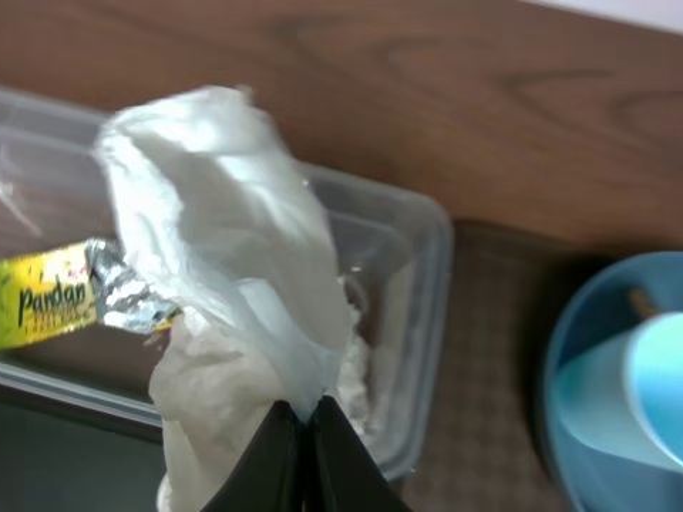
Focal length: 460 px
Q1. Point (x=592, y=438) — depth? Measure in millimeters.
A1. 273mm

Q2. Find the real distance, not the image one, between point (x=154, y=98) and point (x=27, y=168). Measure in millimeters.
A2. 106mm

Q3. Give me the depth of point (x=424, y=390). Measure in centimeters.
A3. 20.3cm

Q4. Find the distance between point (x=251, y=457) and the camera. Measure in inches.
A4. 2.7in

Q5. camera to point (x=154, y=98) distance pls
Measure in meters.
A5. 0.346m

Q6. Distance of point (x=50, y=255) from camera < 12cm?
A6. no

